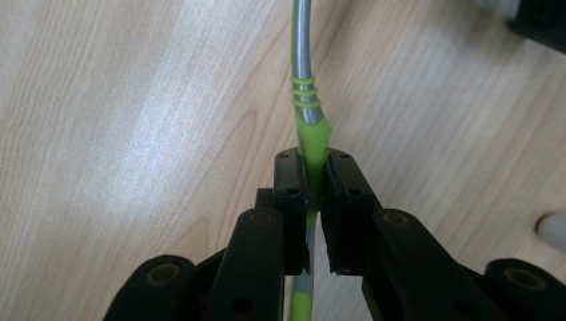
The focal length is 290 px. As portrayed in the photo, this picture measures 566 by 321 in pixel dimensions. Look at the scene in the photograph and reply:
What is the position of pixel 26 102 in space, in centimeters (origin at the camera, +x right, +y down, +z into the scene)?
(-11.6, -2.6, 13.0)

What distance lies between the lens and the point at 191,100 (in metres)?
0.131

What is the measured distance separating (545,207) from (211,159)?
16.9cm

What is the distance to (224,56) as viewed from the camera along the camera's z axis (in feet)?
0.418

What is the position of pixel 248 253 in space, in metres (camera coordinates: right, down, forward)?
(-0.007, 0.019, 0.060)

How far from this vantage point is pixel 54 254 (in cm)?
14.7

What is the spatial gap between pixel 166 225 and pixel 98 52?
85 mm

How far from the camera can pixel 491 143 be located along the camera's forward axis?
0.138m

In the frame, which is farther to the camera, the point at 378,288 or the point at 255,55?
the point at 255,55

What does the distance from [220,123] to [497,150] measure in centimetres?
13.2

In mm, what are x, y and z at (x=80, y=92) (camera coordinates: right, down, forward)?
(-91, -30, 130)

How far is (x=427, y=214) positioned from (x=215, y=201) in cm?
10.6

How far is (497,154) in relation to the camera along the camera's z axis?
0.457ft

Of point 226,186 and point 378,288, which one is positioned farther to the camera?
point 226,186

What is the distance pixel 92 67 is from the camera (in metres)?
0.128

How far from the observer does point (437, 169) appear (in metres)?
0.140

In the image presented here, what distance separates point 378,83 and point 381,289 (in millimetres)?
92

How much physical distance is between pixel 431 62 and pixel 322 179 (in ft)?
0.260

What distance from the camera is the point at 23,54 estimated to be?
0.413 feet

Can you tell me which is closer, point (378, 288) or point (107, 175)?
point (378, 288)

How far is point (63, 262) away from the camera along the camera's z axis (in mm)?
148
